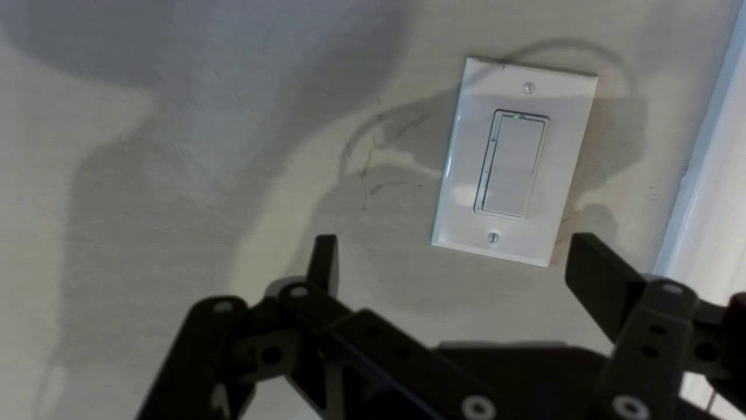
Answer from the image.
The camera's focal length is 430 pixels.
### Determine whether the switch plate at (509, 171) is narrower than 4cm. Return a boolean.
False

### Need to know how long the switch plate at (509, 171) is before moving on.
About 12.1cm

